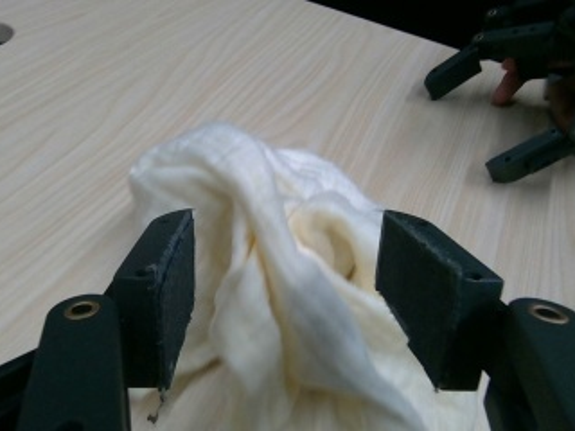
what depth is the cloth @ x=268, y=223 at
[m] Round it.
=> 0.13 meters
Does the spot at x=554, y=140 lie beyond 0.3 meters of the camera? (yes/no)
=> No
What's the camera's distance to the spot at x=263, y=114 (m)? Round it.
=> 0.28 meters
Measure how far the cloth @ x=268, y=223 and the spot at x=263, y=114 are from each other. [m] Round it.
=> 0.17 meters
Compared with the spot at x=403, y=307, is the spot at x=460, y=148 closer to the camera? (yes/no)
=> No
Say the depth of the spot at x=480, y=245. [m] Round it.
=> 0.23 meters
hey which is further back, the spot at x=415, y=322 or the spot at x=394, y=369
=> The spot at x=394, y=369
